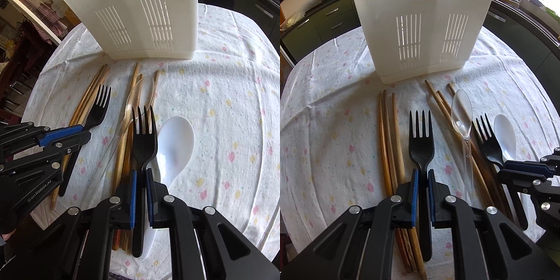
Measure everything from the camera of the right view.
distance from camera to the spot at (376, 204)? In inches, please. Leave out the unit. 4.9
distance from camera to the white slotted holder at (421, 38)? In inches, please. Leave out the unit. 4.4
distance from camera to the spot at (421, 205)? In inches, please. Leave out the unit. 4.2
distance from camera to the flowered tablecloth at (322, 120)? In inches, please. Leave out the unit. 5.9
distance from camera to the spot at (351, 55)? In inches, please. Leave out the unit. 7.6
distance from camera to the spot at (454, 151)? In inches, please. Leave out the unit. 5.6
